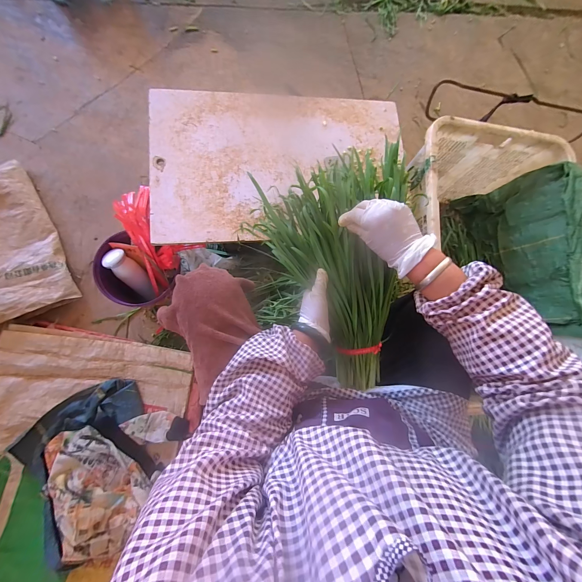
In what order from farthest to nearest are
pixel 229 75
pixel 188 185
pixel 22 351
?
pixel 229 75
pixel 22 351
pixel 188 185

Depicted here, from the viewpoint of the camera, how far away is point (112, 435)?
0.77m

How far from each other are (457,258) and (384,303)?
25.91 inches

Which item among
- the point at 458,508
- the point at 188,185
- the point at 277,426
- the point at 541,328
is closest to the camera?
the point at 458,508

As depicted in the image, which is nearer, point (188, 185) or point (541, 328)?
point (541, 328)

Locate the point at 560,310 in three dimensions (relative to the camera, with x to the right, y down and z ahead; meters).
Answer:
(0.772, 0.057, 0.749)

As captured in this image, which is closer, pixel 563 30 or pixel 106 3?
pixel 106 3

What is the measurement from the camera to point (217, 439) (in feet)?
1.08

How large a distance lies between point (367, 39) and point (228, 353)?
4.980ft

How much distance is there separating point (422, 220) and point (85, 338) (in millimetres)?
1065

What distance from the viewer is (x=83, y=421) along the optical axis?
0.77 metres

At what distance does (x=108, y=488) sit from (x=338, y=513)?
2.682 feet

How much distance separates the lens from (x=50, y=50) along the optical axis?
1.00 metres

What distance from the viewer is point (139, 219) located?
28.00 inches

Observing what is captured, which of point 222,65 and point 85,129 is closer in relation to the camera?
point 85,129

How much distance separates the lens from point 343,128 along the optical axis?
0.71m

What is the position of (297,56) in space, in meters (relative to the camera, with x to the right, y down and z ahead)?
(0.029, -1.025, 1.144)

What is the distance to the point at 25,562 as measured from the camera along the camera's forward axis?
26.94 inches

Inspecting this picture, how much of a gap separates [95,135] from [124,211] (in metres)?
0.52

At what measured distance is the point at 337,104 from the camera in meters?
0.71

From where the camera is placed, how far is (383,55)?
1178mm

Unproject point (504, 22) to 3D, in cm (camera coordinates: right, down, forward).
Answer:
(101.5, -127.4, 124.0)

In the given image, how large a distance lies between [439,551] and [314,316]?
1.021 ft
